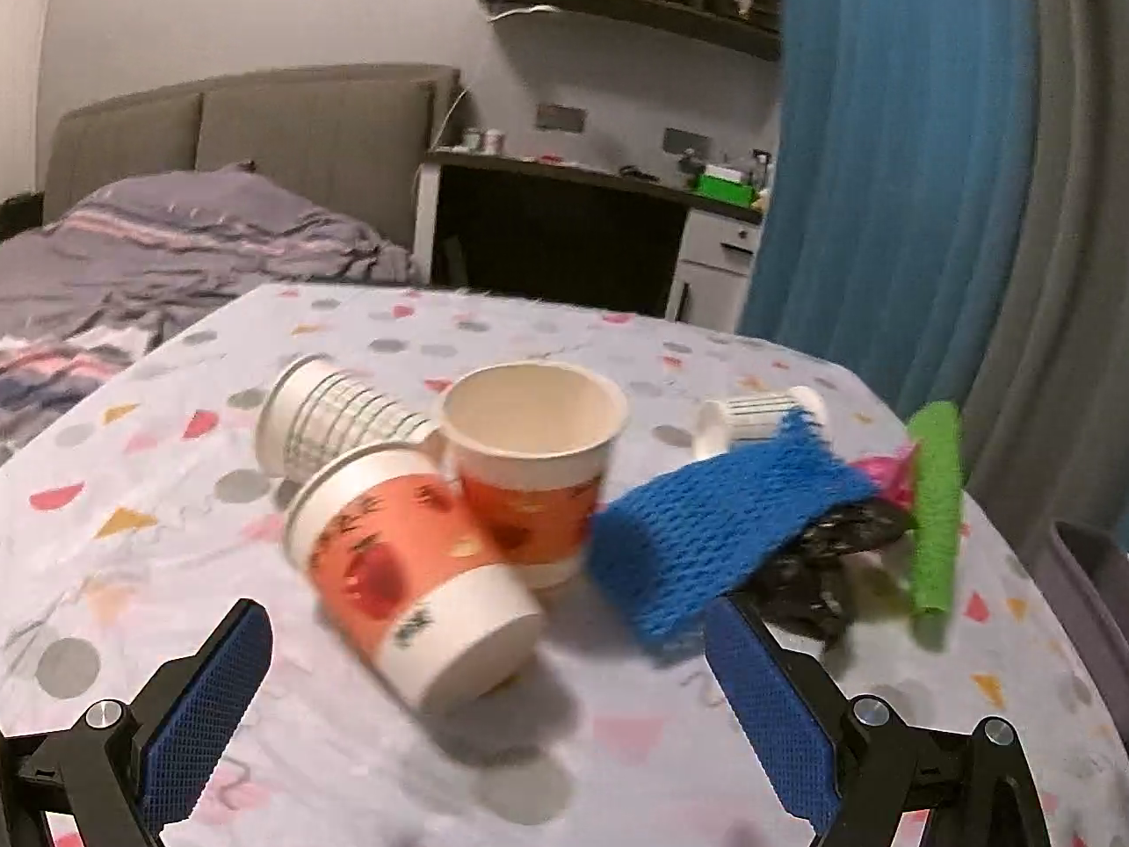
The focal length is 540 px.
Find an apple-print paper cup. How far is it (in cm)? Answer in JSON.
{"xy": [399, 560], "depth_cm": 16.2}
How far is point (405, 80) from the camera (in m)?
1.419
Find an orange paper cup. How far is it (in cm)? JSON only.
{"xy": [531, 432], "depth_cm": 21.9}
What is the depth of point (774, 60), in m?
1.325
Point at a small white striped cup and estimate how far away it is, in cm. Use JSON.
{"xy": [321, 413], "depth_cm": 23.7}
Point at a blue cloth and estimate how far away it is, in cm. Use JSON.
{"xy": [682, 539], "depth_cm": 22.9}
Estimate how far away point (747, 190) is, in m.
1.413
